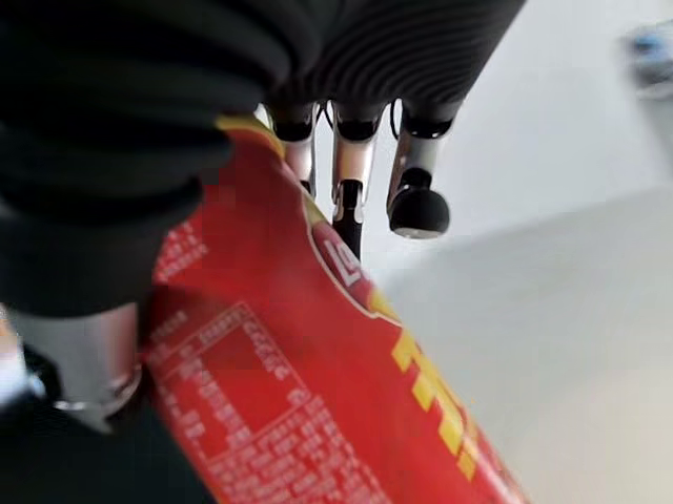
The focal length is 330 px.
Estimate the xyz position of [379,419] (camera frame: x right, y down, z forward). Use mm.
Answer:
(14, 37, 82)

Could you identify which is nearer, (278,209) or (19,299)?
(19,299)

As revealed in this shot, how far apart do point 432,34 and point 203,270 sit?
0.07 metres

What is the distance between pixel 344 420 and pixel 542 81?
967 millimetres

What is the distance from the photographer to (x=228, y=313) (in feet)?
0.28

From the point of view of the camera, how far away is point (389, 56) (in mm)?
73

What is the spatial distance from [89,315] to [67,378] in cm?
1.9

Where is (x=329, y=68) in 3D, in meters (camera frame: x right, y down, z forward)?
(0.002, -0.045, 0.076)

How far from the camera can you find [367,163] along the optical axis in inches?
6.05

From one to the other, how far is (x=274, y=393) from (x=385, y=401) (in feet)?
0.09

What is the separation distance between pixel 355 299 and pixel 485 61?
2.64 inches

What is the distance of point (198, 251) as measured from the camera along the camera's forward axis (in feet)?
0.29

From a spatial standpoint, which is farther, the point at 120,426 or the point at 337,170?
the point at 337,170

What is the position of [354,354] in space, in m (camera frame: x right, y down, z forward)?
(0.009, 0.022, 0.086)

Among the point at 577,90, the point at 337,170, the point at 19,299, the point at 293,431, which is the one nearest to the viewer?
the point at 19,299

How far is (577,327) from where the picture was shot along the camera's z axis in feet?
1.82

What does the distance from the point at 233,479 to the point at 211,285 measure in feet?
0.15

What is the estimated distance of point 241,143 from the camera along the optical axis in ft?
0.32

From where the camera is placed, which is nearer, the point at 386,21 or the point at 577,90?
the point at 386,21

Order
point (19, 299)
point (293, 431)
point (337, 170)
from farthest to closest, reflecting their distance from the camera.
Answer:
point (337, 170) > point (293, 431) > point (19, 299)

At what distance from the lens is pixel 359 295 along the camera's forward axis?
0.304ft

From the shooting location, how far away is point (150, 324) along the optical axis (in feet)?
0.28

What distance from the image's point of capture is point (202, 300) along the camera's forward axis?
8.7cm
